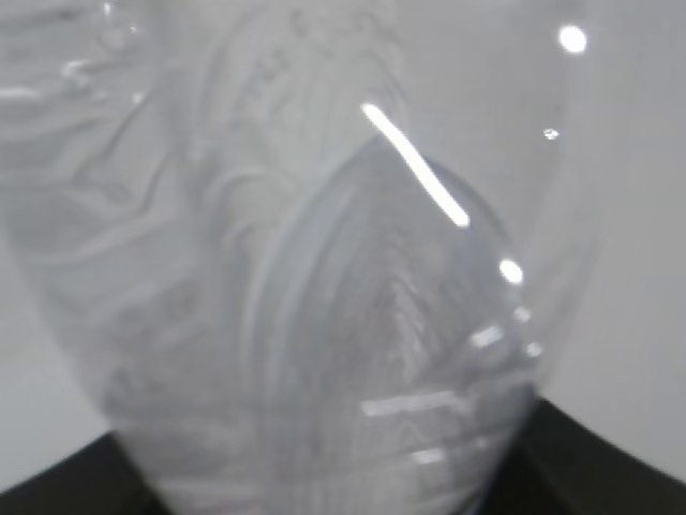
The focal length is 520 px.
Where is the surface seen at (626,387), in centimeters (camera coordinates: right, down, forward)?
(15.2, 8.1, 28.7)

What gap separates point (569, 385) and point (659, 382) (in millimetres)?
48

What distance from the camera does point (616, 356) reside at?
0.959ft

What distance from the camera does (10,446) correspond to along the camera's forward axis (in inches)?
11.59

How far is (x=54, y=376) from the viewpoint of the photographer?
300 millimetres

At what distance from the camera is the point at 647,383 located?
0.287 metres

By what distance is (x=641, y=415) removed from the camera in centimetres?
28.1

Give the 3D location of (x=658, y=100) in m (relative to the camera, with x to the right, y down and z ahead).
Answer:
(0.205, -0.090, 0.348)

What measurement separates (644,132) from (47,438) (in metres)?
0.402

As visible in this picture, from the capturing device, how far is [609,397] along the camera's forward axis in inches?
11.23

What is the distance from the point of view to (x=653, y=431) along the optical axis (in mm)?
277

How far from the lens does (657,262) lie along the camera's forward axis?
309mm

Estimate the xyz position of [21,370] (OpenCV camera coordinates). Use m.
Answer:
(-0.184, 0.076, 0.302)

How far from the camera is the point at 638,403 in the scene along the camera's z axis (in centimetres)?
28.4
